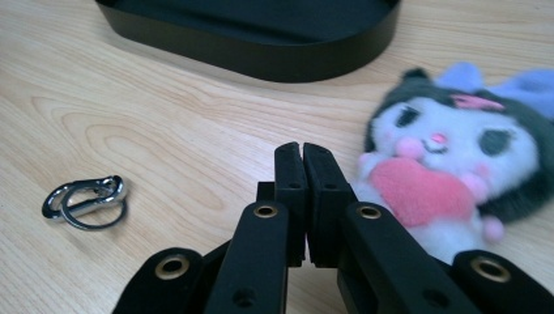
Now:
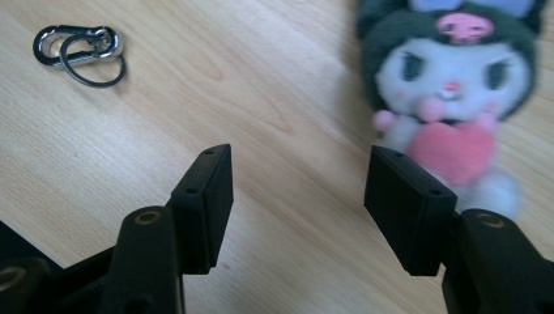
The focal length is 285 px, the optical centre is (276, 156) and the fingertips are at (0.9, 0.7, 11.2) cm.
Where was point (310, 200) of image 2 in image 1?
out of view
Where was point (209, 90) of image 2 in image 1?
[209, 221]
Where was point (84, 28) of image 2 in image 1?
[93, 180]
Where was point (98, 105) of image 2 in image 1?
[90, 253]
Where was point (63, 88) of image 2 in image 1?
[59, 240]
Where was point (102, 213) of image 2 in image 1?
out of view
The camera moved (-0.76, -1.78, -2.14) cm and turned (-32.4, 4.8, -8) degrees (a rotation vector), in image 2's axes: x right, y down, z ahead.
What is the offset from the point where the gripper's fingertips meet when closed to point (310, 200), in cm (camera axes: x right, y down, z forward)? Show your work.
Same point in image 1: out of view, so can't triangulate
Estimated depth ≈ 15.5 cm
Right of the camera = (x - centre x) × depth / focal length = (310 - 276) × 15.5 / 285 = 1.8 cm
Down from the camera = (y - centre y) × depth / focal length = (200 - 156) × 15.5 / 285 = 2.4 cm
From the fingertips = (right, down, depth) - fingertips = (1.8, 2.4, 15.5) - (0.9, 0.7, 11.2) = (0.9, 1.7, 4.3) cm
Would the fingertips close on that exact spot? no
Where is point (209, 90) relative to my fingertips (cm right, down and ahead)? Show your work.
Same point in image 1: (209, 221)
Lens distortion: small
Corrected for the turn = (209, 221) rotated by (32.4, -4.8, 8) degrees = (182, 42)
Parallax in y = 42 - 90 = -48 px
Pixels from centre = 42 - 156 = -114 px
Depth = (focal length × move down - pixels from centre × move ahead) / parallax = (285 × (-1.78) - (-114) × (-2.14)) / (-48) = (-507.3 - 243.96) / (-48) = -751.26 / (-48) = 15.7 cm
Right of the camera = (x - centre x) × depth / focal length = (209 - 276) × 15.7 / 285 = -3.7 cm
Down from the camera = (y - centre y) × depth / focal length = (90 - 156) × 15.7 / 285 = -3.6 cm
From the fingertips = (right, down, depth) - fingertips = (-3.7, -3.6, 15.7) - (0.9, 0.7, 11.2) = (-4.6, -4.3, 4.5) cm
Would the fingertips close on that exact spot? no
